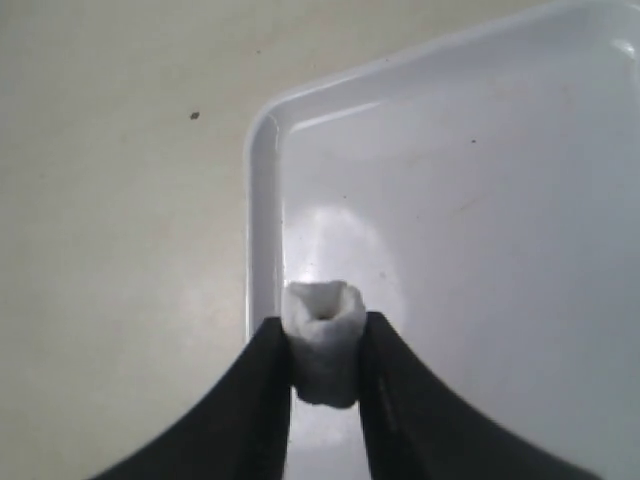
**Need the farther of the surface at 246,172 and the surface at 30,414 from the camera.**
The surface at 30,414.

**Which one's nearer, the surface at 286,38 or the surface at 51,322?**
The surface at 286,38.

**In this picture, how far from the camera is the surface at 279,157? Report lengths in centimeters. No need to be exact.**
27 centimetres.

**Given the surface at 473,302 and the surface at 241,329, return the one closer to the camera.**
The surface at 473,302.

